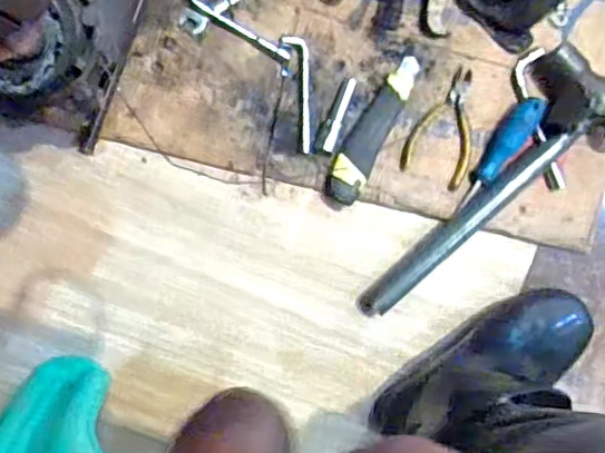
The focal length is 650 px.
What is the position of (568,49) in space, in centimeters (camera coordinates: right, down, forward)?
(26.3, -17.5, 64.1)

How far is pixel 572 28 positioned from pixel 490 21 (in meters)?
0.10

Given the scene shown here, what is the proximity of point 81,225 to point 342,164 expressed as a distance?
267mm

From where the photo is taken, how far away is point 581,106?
64.2 cm

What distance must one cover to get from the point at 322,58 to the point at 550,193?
27.5 cm

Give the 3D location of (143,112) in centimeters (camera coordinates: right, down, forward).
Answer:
(-15.7, -11.2, 64.0)

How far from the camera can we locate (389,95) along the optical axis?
2.145 ft

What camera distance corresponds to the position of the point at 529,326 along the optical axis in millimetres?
659

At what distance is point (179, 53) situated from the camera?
2.105ft

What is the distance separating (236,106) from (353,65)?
125 millimetres

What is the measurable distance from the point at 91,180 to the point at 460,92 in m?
0.38

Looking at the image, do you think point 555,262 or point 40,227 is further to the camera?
point 555,262

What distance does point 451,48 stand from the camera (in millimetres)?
665

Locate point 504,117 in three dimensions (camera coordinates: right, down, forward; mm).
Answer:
(208, -113, 668)

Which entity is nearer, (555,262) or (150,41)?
(150,41)

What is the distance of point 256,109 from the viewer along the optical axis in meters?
0.65

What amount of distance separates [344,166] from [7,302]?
357mm

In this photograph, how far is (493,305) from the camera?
2.259ft

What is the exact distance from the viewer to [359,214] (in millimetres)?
676

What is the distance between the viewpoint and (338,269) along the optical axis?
669mm
